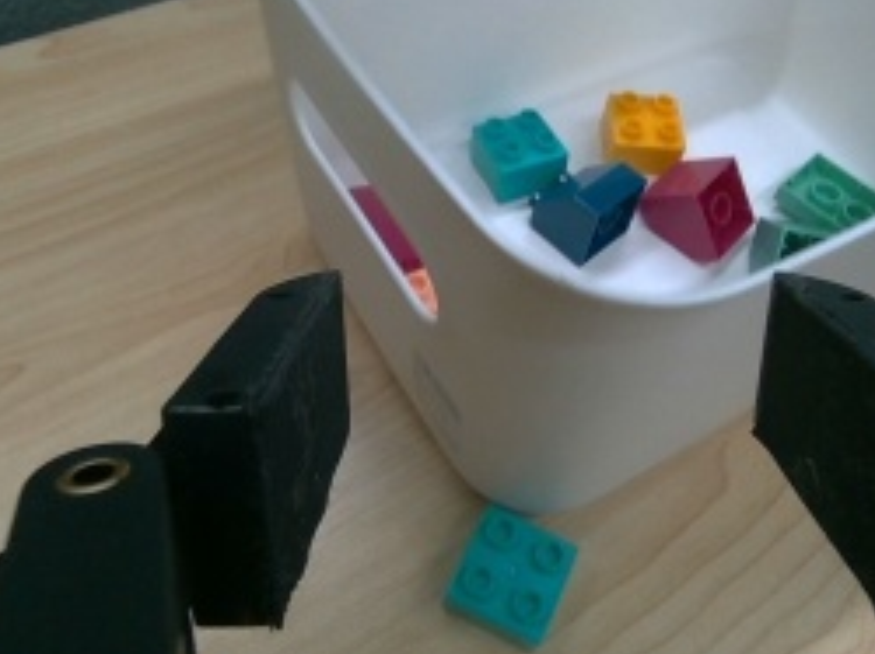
(1) Tell me if the blue brick at (509, 585) is wider than 70 mm. Return a boolean.
Solution: False
